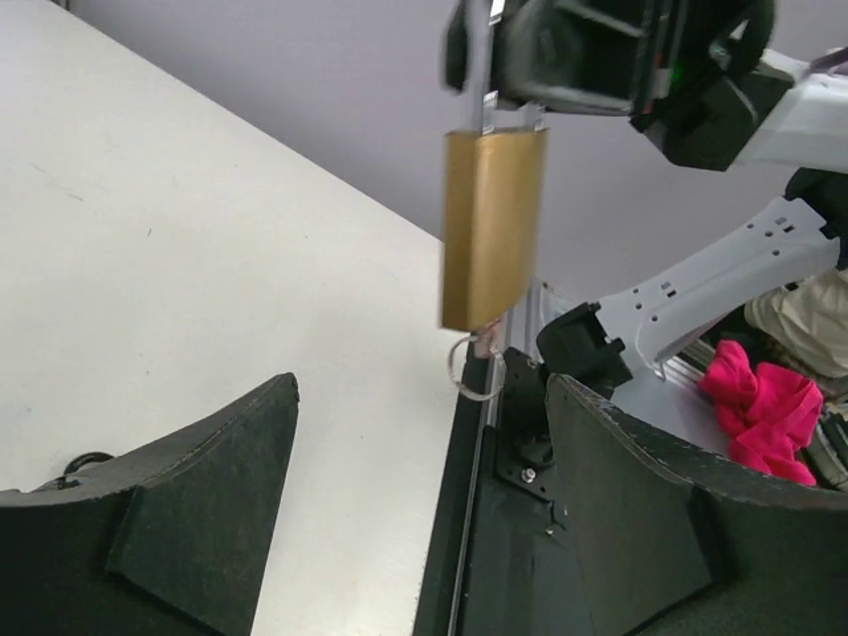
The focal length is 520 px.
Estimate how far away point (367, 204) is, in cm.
72.4
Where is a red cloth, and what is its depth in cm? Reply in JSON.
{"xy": [770, 410], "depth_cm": 78.6}
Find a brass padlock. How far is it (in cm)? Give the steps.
Position in the image: (496, 168)
Endpoints: (488, 322), (497, 130)
Apparent span = √((497 - 488)² + (322 - 130)²) = 192 px
Actual span ≈ 5.0 cm
Distance = focal length × actual span / apparent span = 520 × 5.0 / 192 = 13.5 cm
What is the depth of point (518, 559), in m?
0.456
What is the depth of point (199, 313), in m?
0.457
